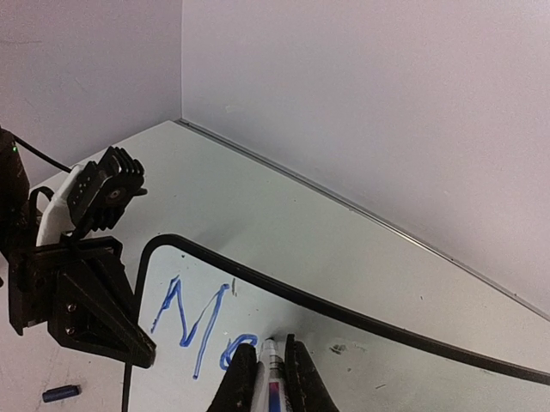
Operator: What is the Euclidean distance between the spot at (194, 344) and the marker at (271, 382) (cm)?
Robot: 9.5 centimetres
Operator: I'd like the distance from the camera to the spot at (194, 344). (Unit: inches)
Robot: Roughly 5.9 inches.
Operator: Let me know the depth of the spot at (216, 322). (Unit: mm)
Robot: 145 millimetres from the camera.
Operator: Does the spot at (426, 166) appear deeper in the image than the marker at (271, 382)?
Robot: yes
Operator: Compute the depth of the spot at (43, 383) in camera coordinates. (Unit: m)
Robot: It's about 0.216 metres away.
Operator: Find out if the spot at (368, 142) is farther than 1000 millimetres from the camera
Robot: no
